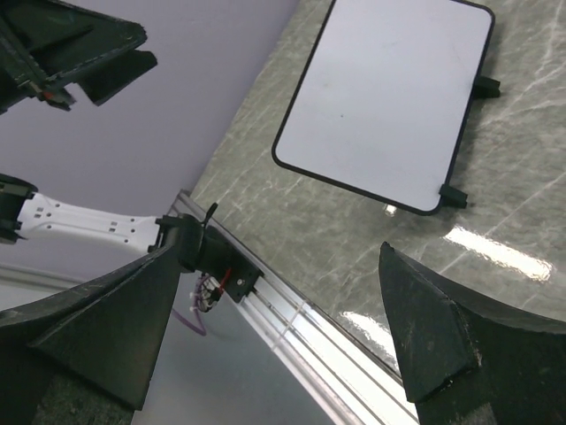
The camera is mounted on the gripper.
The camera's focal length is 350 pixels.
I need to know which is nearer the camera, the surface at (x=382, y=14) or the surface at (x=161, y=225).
the surface at (x=382, y=14)
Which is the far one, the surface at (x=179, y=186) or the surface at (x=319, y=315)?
the surface at (x=179, y=186)
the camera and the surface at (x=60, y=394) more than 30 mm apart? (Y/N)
Y
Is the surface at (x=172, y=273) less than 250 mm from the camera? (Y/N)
Y
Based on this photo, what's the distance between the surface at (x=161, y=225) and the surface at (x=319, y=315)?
~284 mm
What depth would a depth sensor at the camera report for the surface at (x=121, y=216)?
~542 mm
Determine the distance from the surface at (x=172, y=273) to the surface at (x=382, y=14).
~457 mm
